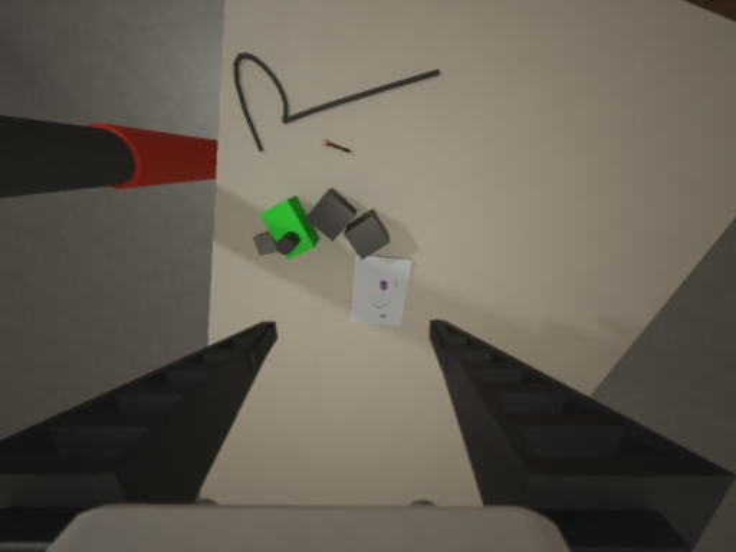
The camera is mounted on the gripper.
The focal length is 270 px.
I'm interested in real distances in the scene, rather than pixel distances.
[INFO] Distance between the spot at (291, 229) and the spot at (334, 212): 7.1 cm
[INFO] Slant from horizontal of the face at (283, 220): 0 deg
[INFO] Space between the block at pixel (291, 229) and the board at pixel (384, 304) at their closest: 6.6 cm
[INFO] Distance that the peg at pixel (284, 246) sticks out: 4.0 cm
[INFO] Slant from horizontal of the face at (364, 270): 0 deg
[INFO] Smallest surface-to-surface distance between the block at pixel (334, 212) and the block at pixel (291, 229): 1.0 cm
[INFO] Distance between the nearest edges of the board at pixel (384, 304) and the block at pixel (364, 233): 1.1 cm
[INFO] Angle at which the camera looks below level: 67 deg
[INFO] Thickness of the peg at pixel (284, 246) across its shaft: 2.4 cm
